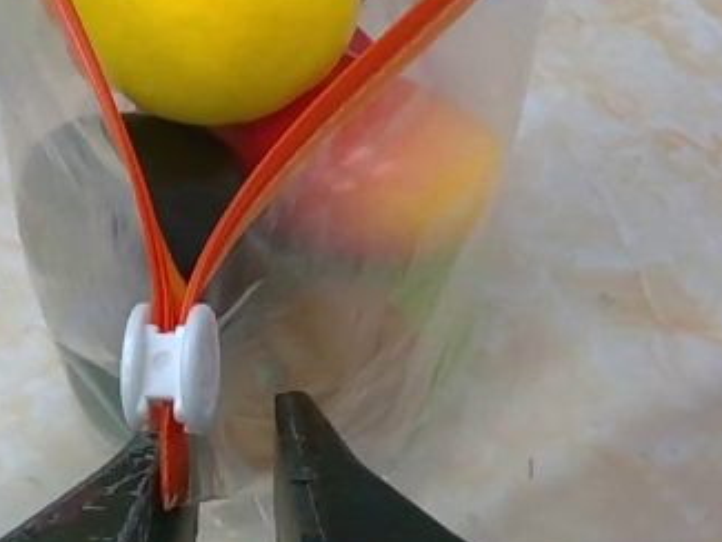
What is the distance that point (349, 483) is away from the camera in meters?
0.10

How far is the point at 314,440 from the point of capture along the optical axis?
0.395ft

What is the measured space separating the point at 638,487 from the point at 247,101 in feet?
0.72

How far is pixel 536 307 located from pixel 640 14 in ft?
0.61

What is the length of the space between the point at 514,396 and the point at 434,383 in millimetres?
31

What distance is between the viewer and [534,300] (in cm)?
36.6

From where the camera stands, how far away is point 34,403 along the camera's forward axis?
0.32m

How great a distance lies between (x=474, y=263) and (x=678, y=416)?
0.10 m

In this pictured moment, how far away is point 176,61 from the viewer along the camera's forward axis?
189mm

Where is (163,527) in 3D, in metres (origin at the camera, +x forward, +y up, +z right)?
(0.108, -0.033, -0.025)

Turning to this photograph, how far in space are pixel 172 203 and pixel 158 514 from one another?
10.3 centimetres

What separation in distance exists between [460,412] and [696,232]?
0.14 meters

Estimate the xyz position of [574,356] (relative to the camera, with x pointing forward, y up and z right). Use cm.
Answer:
(35.5, -3.4, 8.3)

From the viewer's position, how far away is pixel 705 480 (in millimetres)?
336

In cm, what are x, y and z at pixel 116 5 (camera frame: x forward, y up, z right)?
(18.6, 5.8, -5.3)

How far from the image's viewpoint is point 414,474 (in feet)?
1.06

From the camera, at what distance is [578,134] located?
0.41 metres

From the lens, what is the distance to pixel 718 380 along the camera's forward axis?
14.09 inches
